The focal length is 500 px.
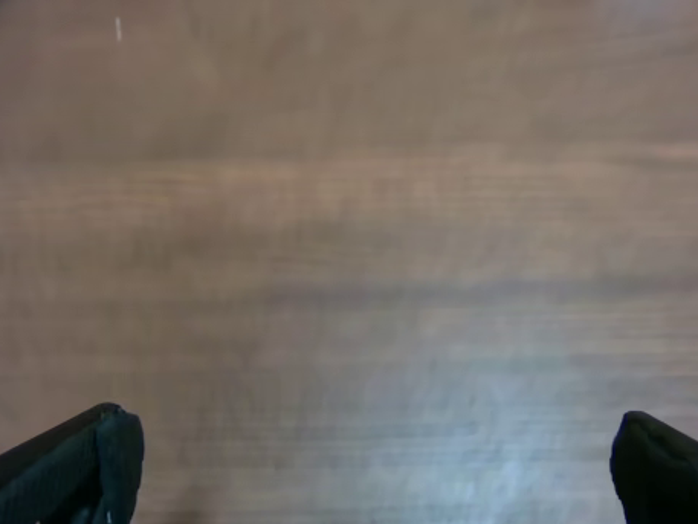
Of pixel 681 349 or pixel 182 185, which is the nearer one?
pixel 681 349

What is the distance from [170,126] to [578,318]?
210 mm

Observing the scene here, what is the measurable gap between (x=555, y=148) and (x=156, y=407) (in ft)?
0.663

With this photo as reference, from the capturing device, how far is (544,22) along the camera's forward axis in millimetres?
291

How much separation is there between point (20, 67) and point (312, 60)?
0.167 m

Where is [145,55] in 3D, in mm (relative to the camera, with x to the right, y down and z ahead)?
(-117, -119, 290)

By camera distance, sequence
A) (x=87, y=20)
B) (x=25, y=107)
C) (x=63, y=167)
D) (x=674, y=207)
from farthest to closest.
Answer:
(x=87, y=20), (x=25, y=107), (x=63, y=167), (x=674, y=207)

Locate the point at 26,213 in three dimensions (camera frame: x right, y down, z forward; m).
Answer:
(-0.142, -0.022, 0.225)

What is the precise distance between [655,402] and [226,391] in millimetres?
146

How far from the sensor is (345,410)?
167 mm

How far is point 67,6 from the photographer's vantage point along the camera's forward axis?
328 mm

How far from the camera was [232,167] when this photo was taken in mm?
235

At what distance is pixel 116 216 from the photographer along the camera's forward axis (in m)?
0.221

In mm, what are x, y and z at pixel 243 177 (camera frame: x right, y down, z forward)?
(-48, -39, 230)

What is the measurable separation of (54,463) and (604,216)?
0.208m

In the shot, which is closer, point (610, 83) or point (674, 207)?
point (674, 207)

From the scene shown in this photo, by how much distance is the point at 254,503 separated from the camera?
0.152m

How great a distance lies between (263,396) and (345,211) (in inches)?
3.38

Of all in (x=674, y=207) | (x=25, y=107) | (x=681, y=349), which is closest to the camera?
(x=681, y=349)

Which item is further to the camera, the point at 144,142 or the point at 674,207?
the point at 144,142

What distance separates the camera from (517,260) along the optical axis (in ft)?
0.645

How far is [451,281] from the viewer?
0.632ft

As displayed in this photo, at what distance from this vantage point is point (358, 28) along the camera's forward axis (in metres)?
0.297
